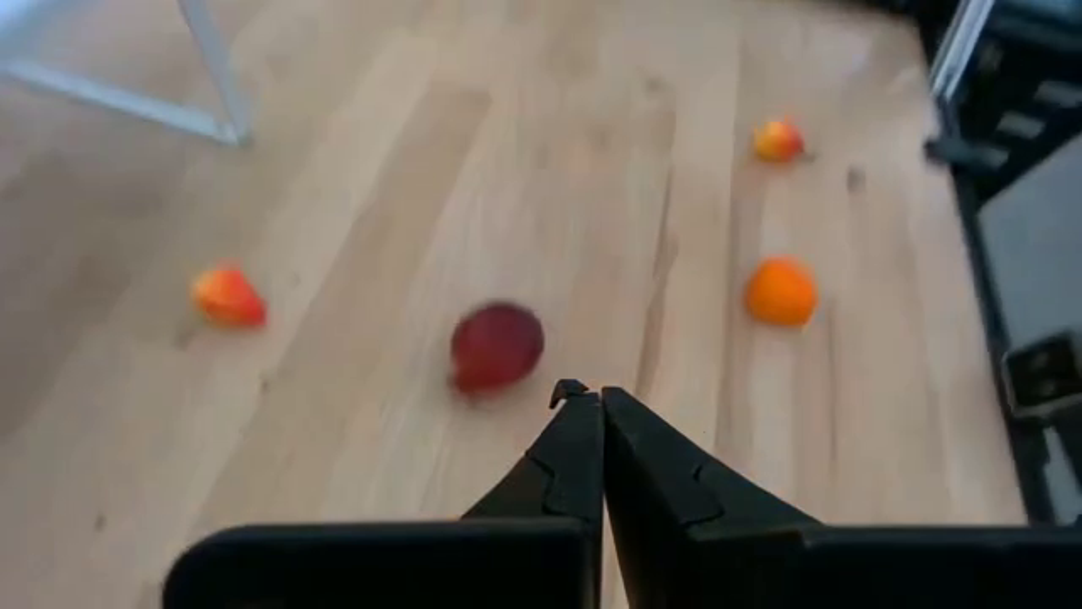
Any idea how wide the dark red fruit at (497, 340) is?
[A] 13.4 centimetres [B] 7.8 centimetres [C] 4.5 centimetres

C

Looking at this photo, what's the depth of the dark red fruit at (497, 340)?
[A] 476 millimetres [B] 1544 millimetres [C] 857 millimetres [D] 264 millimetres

D

